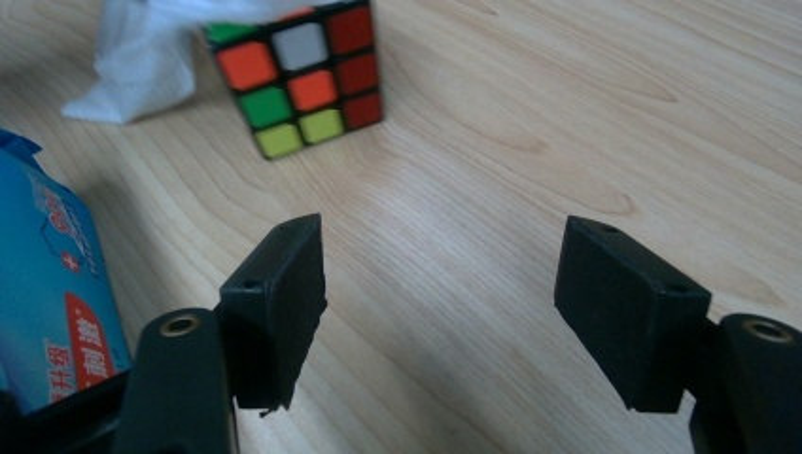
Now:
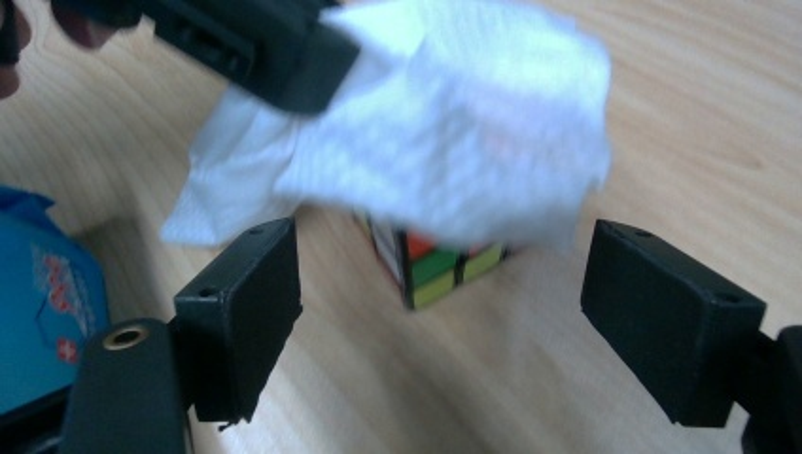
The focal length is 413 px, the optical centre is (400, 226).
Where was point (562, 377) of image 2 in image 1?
[510, 272]
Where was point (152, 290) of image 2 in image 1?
[140, 227]
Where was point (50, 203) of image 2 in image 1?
[37, 148]
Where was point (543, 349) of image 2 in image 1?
[494, 251]
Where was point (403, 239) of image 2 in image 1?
moved
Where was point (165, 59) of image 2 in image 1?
hidden
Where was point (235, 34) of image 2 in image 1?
moved
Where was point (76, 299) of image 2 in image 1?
[72, 226]
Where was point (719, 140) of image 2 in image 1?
[643, 80]
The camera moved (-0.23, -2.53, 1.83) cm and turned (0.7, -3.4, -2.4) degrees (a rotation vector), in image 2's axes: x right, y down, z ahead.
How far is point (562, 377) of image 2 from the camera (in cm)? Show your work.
Match in image 1: (510, 272)
Lens distortion: small
Corrected for the turn = (510, 272) rotated by (-0.7, 3.4, 2.4) degrees = (535, 283)
Parallax in y = 283 - 377 = -94 px
Pixels from centre = 283 - 226 = 57 px
Depth = (focal length * move down - pixels from centre * move ahead) / parallax = (413 * (-2.53) - 57 * 1.83) / (-94) = (-1044.89 - 104.31) / (-94) = -1149.2 / (-94) = 12.2 cm
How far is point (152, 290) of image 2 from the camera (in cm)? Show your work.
Match in image 1: (140, 227)
Lens distortion: small
Corrected for the turn = (140, 227) rotated by (-0.7, 3.4, 2.4) degrees = (173, 222)
Parallax in y = 222 - 290 = -68 px
Pixels from centre = 222 - 226 = -4 px
Depth = (focal length * move down - pixels from centre * move ahead) / parallax = (413 * (-2.53) - (-4) * 1.83) / (-68) = (-1044.89 - (-7.32)) / (-68) = -1037.57 / (-68) = 15.3 cm
